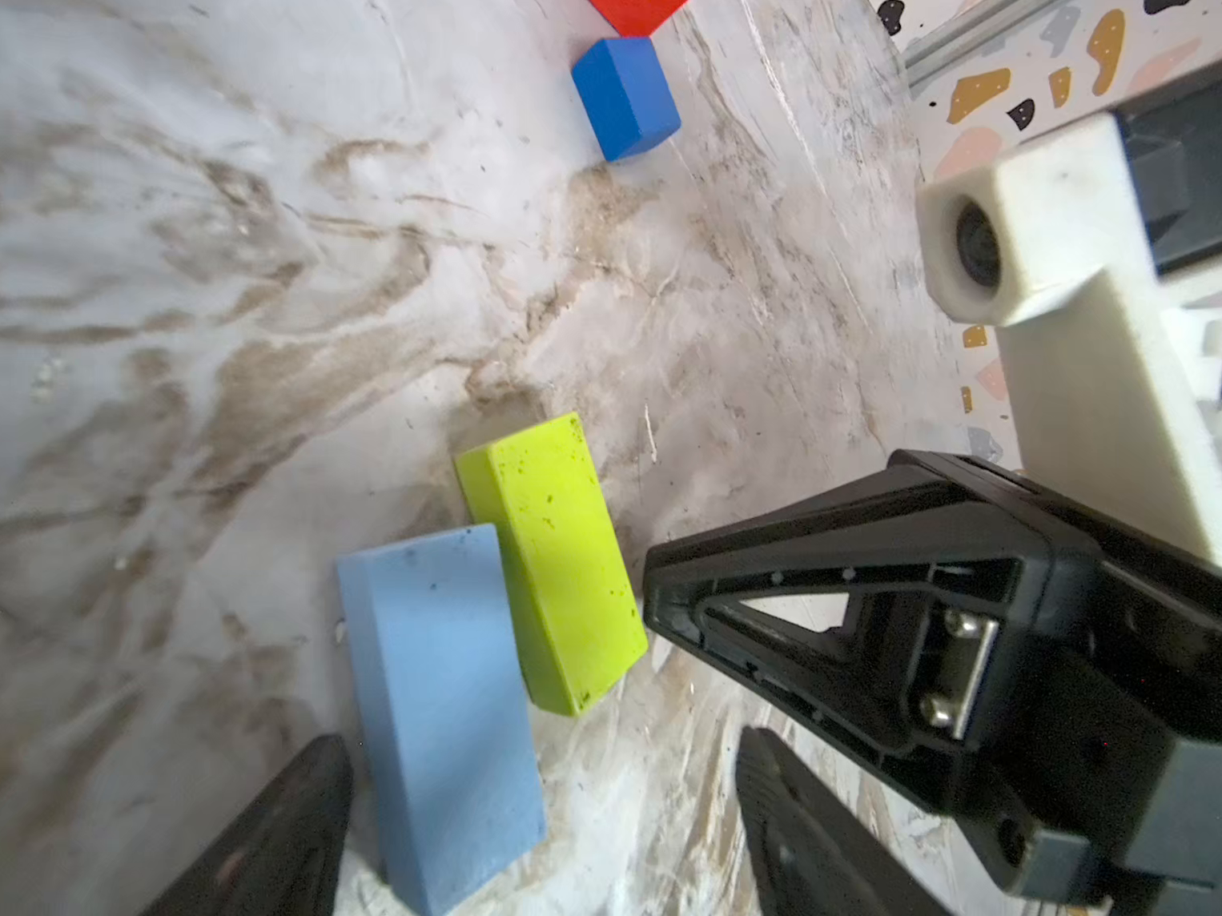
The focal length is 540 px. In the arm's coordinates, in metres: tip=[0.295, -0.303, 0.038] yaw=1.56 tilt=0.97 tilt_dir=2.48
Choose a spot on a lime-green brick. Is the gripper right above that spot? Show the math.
Lime-green brick: at (531, 477)
Spot straight below the gripper: (489, 756)
Error right in the picture ≈ 0.007 m
Error up in the picture ≈ 0.052 m
Picture right, in the arm's axes = (cos(yaw), sin(yaw)) = (cos(1.56), sin(1.56)) = (0.011, 1.000)
Picture up, in the arm's axes = (-sin(yaw), cos(yaw)) = (-1.000, 0.011)
Move = error right · picture right + error up · picture up = 0.007 · (0.011, 1.000) + 0.052 · (-1.000, 0.011) = (-0.052, 0.008) m
New position = tip + move = (0.295, -0.303) + (-0.052, 0.008) = (0.243, -0.295) m
Distance to move = √((-0.052)² + 0.008²) = 0.053 m
Lined up (within 0.02 m)? 0.053 ≥ 0.02, so no
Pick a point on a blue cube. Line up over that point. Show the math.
Blue cube: at (621, 83)
Spot straight below the gripper: (489, 756)
Error right in the picture ≈ 0.041 m
Error up in the picture ≈ 0.174 m
Picture right, in the arm's axes = (cos(yaw), sin(yaw)) = (cos(1.56), sin(1.56)) = (0.011, 1.000)
Picture up, in the arm's axes = (-sin(yaw), cos(yaw)) = (-1.000, 0.011)
Move = error right · picture right + error up · picture up = 0.041 · (0.011, 1.000) + 0.174 · (-1.000, 0.011) = (-0.174, 0.043) m
New position = tip + move = (0.295, -0.303) + (-0.174, 0.043) = (0.121, -0.260) m
Distance to move = √((-0.174)² + 0.043²) = 0.179 m
Lined up before moving (within 0.02 m)? 0.179 ≥ 0.02, so no
